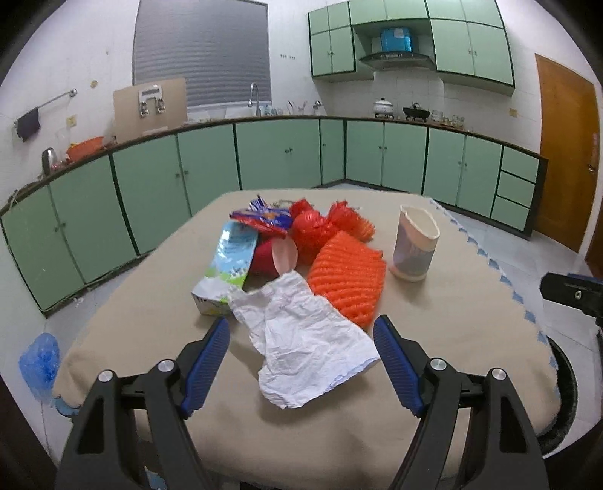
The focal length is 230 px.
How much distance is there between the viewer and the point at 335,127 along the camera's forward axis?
6.900 ft

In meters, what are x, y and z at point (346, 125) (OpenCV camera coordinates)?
(0.479, -1.412, 2.171)

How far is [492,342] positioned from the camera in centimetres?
16.1

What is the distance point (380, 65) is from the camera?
179.3cm

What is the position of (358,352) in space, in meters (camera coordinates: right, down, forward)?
(0.039, 0.067, 0.149)

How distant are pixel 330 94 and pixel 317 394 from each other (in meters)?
3.298

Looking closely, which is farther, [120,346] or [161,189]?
[161,189]

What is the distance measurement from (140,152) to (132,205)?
32.3 cm

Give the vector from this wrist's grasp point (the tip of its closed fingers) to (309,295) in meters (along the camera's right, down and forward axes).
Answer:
(0.006, -0.005, 0.046)

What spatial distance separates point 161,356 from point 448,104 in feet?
9.239

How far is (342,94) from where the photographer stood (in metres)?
2.469

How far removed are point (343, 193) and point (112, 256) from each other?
4.570 ft

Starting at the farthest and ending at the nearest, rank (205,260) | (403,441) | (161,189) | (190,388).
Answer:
(161,189)
(205,260)
(403,441)
(190,388)

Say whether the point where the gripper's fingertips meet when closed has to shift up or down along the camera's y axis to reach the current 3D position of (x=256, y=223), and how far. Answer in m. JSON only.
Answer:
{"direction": "up", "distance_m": 0.072}

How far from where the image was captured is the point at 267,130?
1.571 meters

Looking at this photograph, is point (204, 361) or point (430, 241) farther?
point (430, 241)

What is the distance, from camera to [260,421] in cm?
13.1

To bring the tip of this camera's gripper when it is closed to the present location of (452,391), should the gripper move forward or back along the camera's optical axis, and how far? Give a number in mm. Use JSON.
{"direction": "back", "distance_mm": 77}

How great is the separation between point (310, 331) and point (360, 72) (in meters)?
2.802

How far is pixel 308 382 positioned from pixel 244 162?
1676mm

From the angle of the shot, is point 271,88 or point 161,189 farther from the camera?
point 271,88

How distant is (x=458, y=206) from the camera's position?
1728 mm

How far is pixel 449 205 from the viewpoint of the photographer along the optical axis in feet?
5.887

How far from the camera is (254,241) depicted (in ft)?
0.823

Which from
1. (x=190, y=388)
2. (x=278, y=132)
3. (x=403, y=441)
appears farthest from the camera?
(x=278, y=132)

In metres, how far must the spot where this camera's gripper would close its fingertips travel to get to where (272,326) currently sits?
0.036

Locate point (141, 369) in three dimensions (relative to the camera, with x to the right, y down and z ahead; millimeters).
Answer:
(-150, 106, 158)
